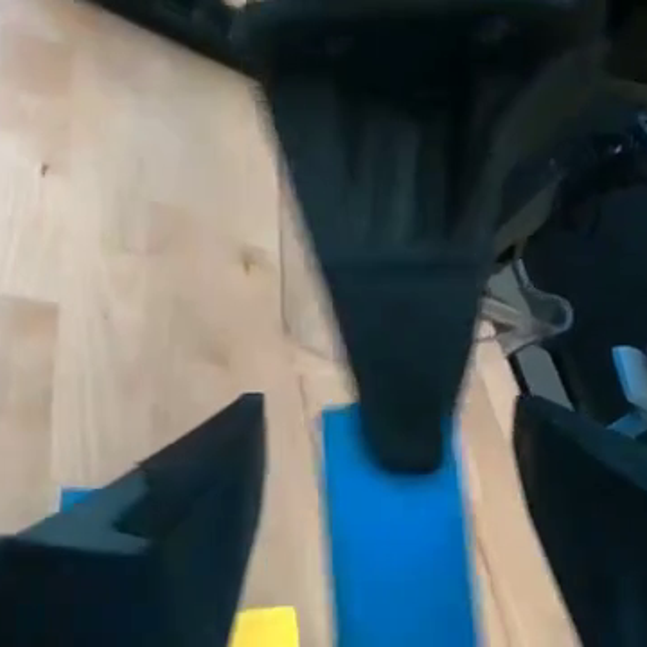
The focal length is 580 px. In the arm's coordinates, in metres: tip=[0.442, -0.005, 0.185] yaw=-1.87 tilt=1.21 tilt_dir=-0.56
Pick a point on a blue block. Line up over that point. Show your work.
Blue block: at (394, 513)
Where the gripper would land: (391, 430)
Offset right in the image ≈ 0.000 m
Offset up in the image ≈ -0.016 m
Image right, in the arm's axes = (cos(yaw), sin(yaw)) = (cos(-1.87), sin(-1.87)) = (-0.295, -0.956)
Image up, in the arm's axes = (-sin(yaw), cos(yaw)) = (0.956, -0.295)
Move = offset right * image right + offset up * image up = 0.000 * (-0.295, -0.956) + (-0.016) * (0.956, -0.295) = (-0.015, 0.005) m
Target = tip + move = (0.442, -0.005) + (-0.015, 0.005) = (0.427, 0.000) m
Distance to move = sqrt((-0.015)^2 + 0.005^2) = 0.016 m
Lined up to begin with (within 0.02 m)? 0.016 < 0.02, so yes
